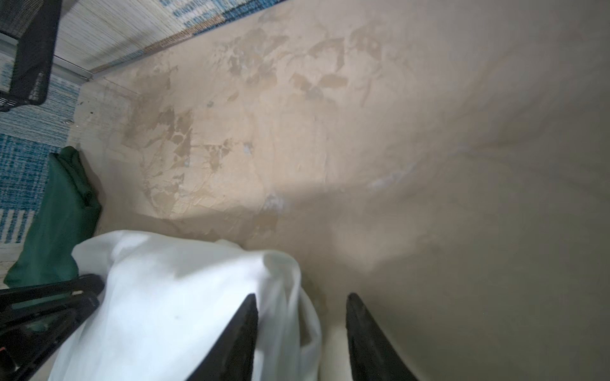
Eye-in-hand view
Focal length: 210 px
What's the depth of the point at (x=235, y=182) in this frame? It's 16 cm away.
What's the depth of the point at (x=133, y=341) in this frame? It's 15 cm away.
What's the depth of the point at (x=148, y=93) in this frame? It's 27 cm away.
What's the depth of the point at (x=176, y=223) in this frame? It's 19 cm away.
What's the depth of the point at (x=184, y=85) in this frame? It's 22 cm away.
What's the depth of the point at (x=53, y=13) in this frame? It's 20 cm away.
